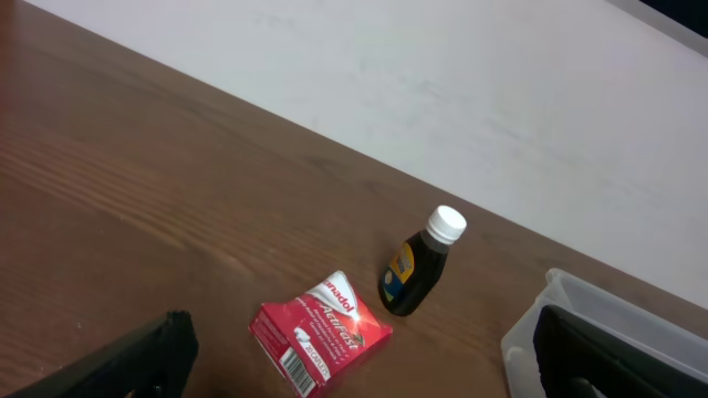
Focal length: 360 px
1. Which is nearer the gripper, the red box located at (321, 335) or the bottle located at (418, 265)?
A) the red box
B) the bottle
A)
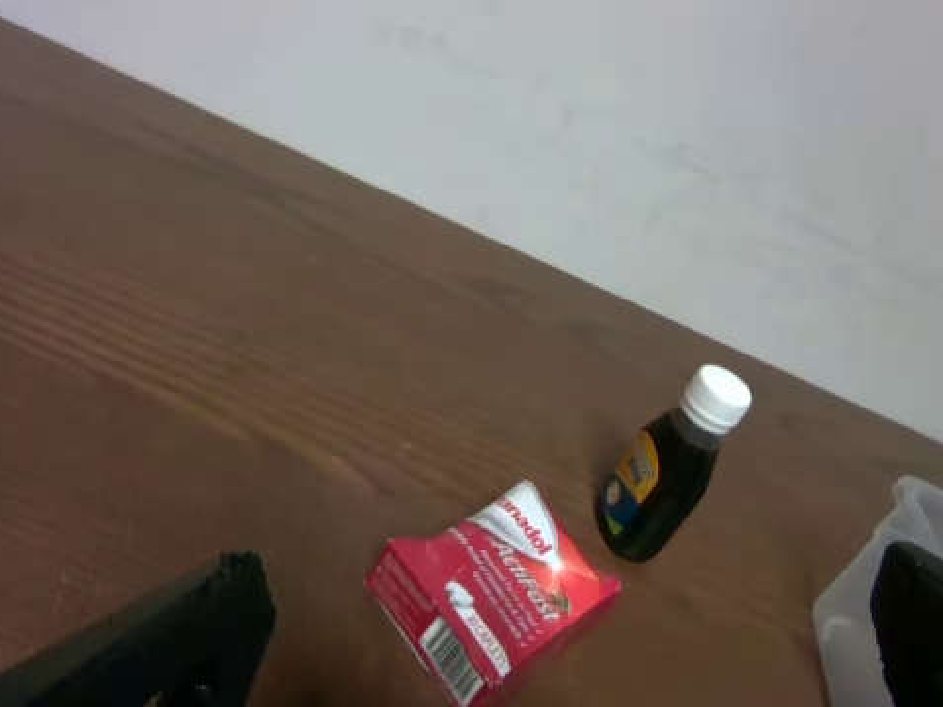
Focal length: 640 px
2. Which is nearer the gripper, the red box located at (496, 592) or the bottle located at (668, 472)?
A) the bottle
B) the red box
B)
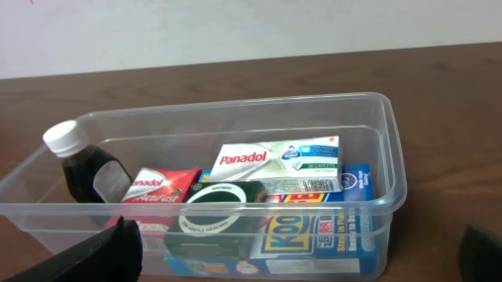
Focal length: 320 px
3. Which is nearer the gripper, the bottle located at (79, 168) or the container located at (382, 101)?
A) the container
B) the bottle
A)
